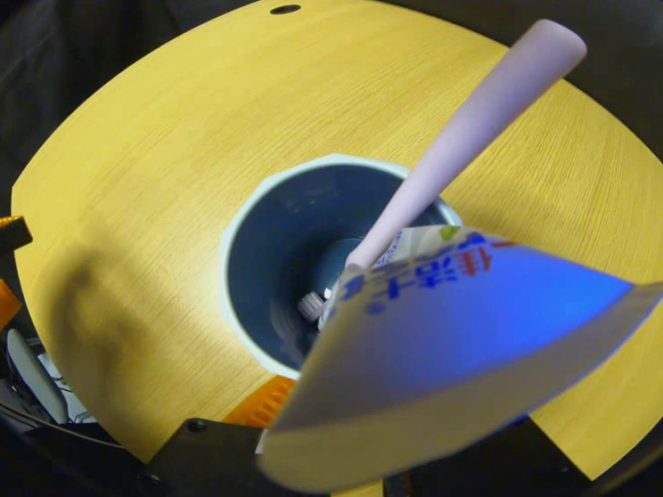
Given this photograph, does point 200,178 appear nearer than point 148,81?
Yes

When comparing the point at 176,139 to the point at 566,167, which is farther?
the point at 176,139

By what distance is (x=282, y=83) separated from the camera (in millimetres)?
313

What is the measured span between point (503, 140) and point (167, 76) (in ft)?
1.80

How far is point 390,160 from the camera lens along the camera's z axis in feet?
0.87

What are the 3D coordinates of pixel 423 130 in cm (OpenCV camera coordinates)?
(9.8, -14.3, 27.1)

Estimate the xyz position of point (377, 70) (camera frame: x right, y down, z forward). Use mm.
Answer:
(57, -264, 306)

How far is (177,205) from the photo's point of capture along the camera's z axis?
277 mm

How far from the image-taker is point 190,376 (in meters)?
0.23

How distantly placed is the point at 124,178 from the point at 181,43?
0.41m

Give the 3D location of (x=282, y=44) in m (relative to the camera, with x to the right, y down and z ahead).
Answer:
(-0.086, -0.368, 0.343)

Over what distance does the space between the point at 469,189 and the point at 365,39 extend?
0.33 meters

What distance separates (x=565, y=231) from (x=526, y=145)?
4.80 inches

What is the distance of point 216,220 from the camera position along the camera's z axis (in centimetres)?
26.7

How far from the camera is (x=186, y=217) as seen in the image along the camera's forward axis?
0.893 ft

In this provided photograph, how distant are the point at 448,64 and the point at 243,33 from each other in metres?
0.39

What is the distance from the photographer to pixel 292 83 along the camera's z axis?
312 millimetres

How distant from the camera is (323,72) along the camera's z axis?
1.027 feet

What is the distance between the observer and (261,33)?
36.5cm

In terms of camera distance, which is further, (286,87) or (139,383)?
(286,87)

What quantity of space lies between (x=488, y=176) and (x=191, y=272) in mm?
314
